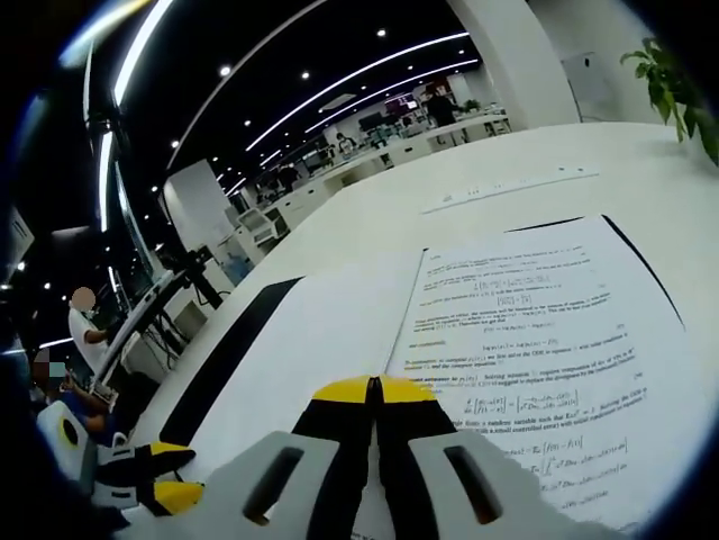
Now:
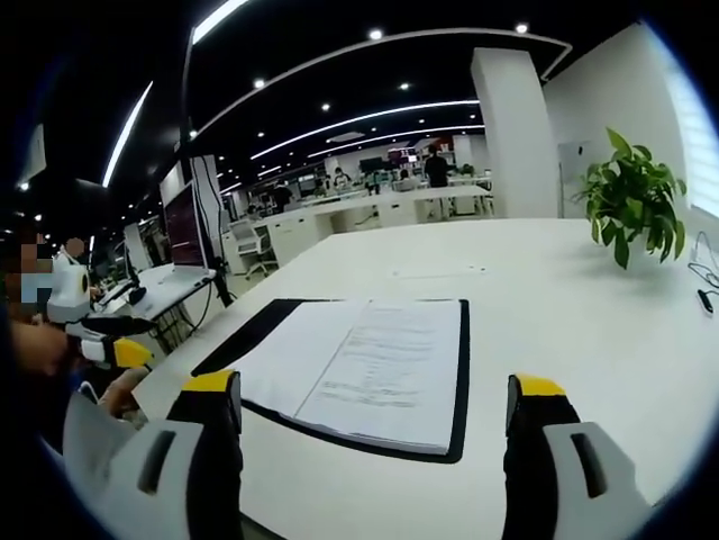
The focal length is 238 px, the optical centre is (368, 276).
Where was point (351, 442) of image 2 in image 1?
out of view
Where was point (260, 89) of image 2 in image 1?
[228, 77]
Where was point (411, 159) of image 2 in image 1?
[411, 105]
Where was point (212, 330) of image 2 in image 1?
[189, 356]
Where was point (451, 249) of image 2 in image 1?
[510, 159]
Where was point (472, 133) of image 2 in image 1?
[466, 70]
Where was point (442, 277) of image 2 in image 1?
[530, 189]
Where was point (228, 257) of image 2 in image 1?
[247, 251]
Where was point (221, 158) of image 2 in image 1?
[215, 159]
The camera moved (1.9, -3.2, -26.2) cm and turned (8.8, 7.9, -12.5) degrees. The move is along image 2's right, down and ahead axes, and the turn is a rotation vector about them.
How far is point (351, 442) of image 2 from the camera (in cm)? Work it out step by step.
Same point in image 1: out of view, so can't triangulate
Depth ≈ 21.5 cm
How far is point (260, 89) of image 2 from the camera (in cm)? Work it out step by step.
Same point in image 1: (228, 77)
Lens distortion: too large to triangulate
Depth ≈ 216.0 cm
